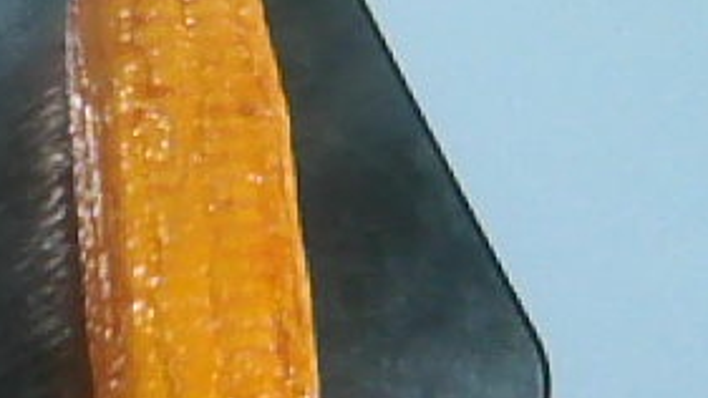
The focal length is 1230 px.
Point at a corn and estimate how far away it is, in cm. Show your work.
Location: (197, 301)
Edges: (82, 248), (298, 226)
Span in pixels = √((298 − 82)² + (248 − 226)²) = 217 px
Actual span ≈ 3.8 cm
Depth = focal length × actual span ÷ span in pixels = 1230 × 3.8 ÷ 217 = 21.5 cm
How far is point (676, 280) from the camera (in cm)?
31.4
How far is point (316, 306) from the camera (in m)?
0.247
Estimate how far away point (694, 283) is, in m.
0.315
